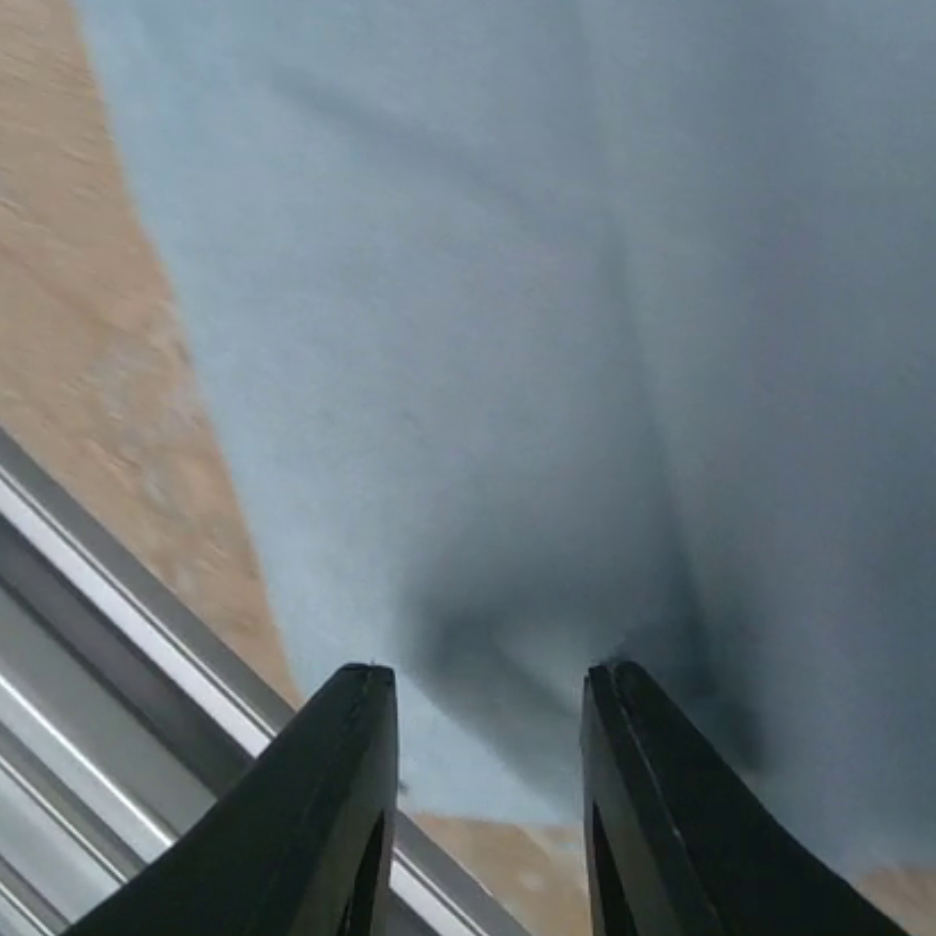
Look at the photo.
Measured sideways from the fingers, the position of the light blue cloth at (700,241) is 0.018 m to the right.
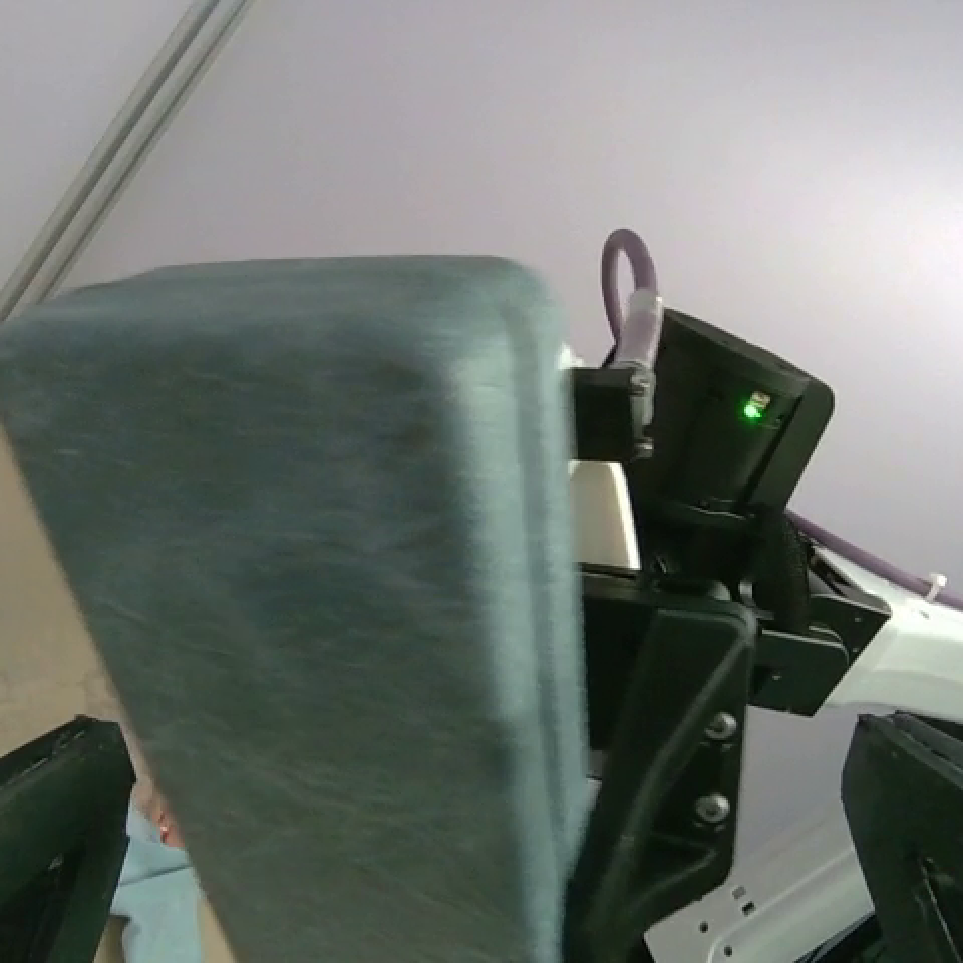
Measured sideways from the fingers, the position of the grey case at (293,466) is 0.021 m to the left.
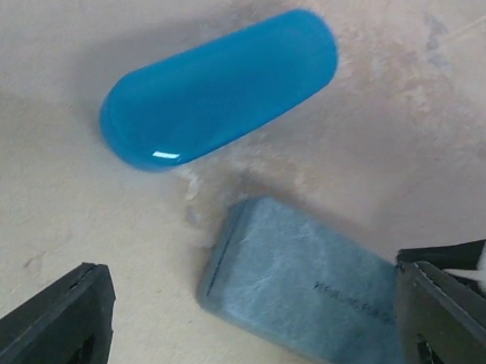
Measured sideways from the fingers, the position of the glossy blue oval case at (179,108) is 0.038 m to the left.
